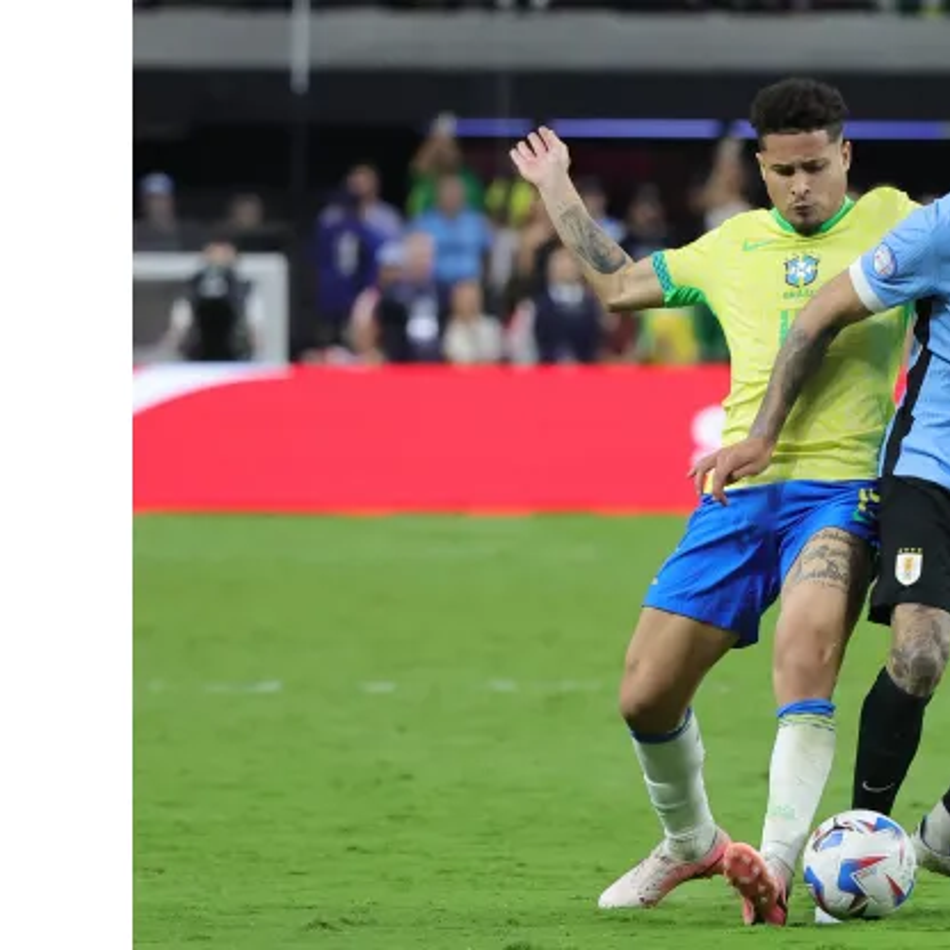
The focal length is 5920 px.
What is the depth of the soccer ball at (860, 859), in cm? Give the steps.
Edge pixels: (802, 864), (918, 864)
Real size ≈ 27.8 cm
Apparent size = 918 - 802 = 116 px
Depth = focal length · real size / apparent size = 5920 · 27.8 / 116 = 1418.8 cm
